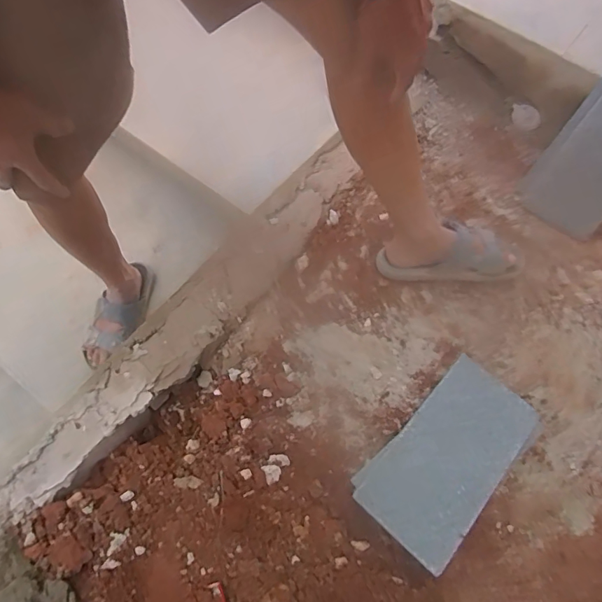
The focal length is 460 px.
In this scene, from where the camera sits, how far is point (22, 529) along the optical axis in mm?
661

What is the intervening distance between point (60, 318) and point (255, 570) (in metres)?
0.649

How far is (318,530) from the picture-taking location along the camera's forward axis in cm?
67.7

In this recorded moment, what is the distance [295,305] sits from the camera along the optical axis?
0.851m

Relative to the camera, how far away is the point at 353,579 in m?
0.650

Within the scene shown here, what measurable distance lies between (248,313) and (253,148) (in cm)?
42.7

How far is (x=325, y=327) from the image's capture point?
2.722 ft

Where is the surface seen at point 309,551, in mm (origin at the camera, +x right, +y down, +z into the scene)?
(12, 360, 660)

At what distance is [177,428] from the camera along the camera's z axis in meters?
0.817

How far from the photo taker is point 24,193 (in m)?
0.579

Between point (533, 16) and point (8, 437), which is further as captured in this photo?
point (533, 16)

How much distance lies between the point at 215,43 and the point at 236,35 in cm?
5.1

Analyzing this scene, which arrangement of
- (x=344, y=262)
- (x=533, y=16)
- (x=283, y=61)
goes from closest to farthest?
(x=344, y=262) → (x=283, y=61) → (x=533, y=16)

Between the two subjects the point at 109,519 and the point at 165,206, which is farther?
the point at 165,206

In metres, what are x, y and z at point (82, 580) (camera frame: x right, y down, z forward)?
(-0.296, 0.379, 0.622)

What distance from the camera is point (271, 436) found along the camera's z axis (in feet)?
2.445

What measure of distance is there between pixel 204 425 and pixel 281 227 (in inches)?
15.74

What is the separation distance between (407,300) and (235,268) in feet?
1.059

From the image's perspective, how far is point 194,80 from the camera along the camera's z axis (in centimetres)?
100.3

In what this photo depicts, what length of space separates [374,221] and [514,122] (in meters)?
0.441

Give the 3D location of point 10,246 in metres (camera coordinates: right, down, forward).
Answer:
(-0.668, -0.125, 1.056)

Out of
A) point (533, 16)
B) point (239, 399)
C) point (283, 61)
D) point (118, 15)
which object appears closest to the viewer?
point (118, 15)

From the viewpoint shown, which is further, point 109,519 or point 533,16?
point 533,16
